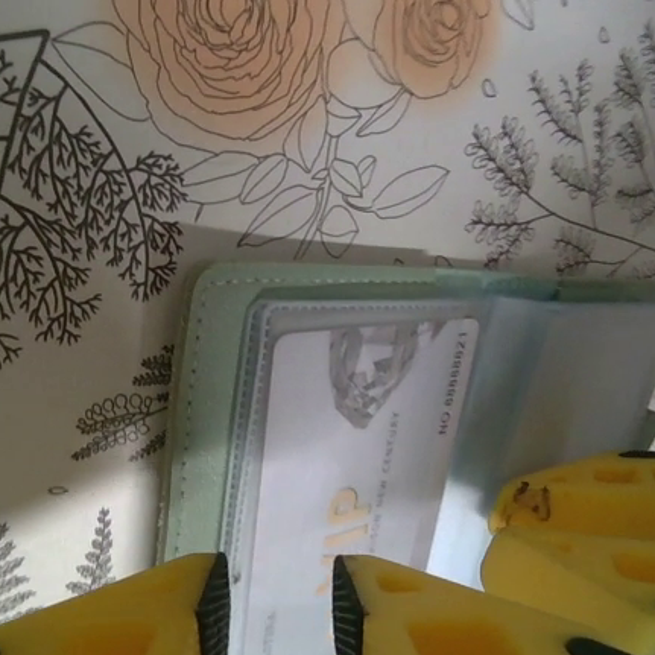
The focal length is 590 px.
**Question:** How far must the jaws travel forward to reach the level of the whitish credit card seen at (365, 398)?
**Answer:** Estimated 3.7cm.

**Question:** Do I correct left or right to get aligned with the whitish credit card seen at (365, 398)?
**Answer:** Right!

